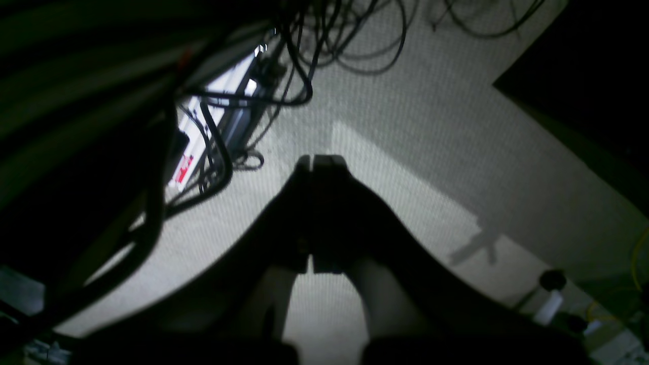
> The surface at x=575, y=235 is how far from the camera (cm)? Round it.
78
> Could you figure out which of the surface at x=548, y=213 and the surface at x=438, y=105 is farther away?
surface at x=548, y=213
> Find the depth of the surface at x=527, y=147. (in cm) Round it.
62
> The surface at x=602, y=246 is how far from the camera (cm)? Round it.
81
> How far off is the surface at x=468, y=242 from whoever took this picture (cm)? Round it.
78
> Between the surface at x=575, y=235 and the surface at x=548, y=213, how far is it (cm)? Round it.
15
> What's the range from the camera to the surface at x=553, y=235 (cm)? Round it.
78
